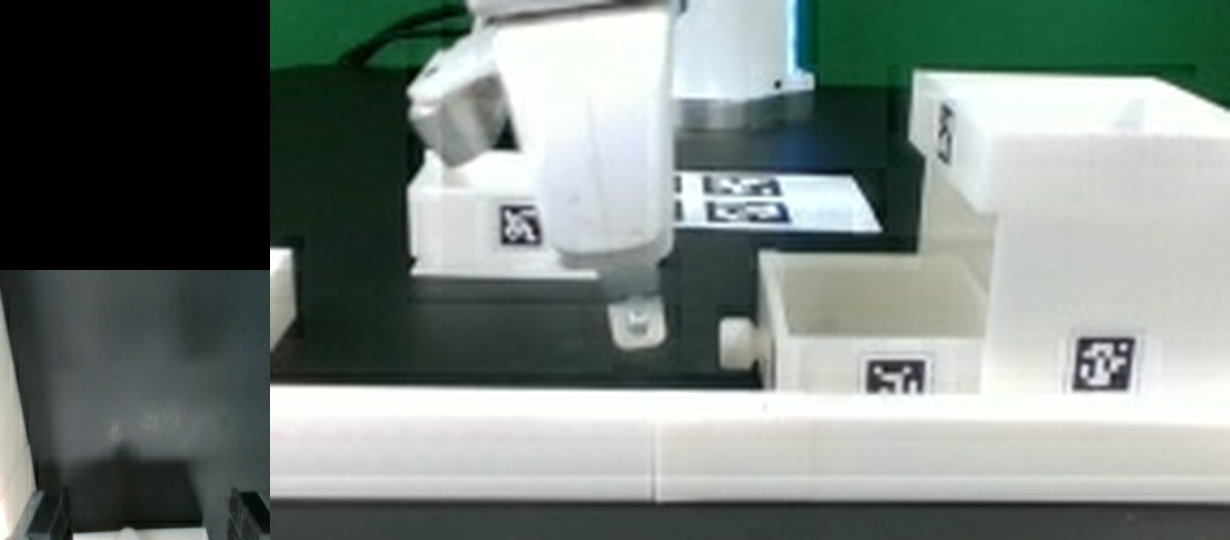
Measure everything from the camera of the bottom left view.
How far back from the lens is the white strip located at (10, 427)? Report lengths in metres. 0.099 m
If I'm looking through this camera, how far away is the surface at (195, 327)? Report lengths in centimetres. 10.1 cm
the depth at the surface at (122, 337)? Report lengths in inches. 4.0 in
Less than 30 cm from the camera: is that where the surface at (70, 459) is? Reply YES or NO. YES
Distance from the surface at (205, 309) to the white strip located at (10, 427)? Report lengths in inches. 4.2 in
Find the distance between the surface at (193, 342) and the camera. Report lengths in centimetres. 10.3 cm
